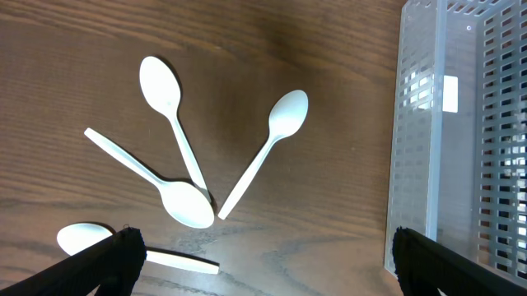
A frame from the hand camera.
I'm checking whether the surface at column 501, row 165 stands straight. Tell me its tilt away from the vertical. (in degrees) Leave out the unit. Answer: 3
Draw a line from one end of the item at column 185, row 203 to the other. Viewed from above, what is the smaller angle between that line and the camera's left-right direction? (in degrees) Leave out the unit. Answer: 42
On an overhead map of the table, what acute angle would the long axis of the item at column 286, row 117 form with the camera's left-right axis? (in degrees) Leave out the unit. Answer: 63
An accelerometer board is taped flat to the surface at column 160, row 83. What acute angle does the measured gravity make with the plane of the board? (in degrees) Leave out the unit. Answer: 83
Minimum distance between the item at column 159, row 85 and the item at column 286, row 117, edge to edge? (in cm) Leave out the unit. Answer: 1.5
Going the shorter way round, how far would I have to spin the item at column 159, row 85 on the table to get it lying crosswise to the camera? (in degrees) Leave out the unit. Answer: 74
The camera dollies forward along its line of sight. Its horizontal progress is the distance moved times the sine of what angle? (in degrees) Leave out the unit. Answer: 7
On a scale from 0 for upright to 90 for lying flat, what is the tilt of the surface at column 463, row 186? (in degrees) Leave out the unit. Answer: 89
